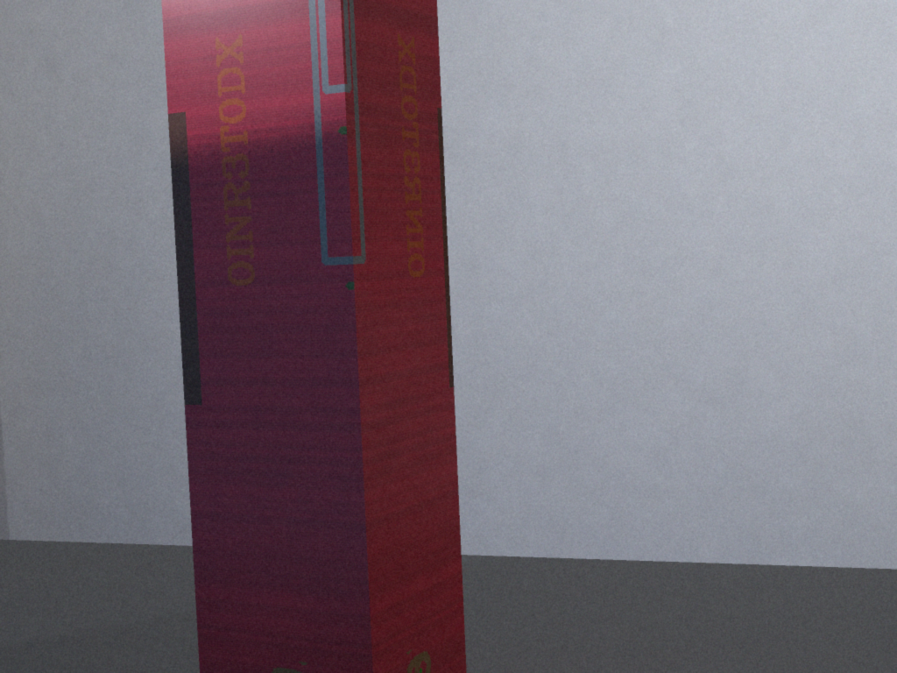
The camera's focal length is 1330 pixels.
> Would you say pixel (472, 374) is behind pixel (23, 515), depth-wise, from the camera's view?
No
> Can you estimate how far pixel (413, 299) is from pixel (20, 451)? Report lengths in feet.
The distance is about 10.4 feet.
> Looking at this photo, is pixel (413, 299) farther from the camera than pixel (165, 162)?
No
> How much farther than pixel (427, 46) is pixel (20, 451) from the camera? Report lengths in feet.
About 9.8 feet.
> What's the z-distance of pixel (721, 70) from the camera? Report lengths in feet.
Looks like 8.2 feet.
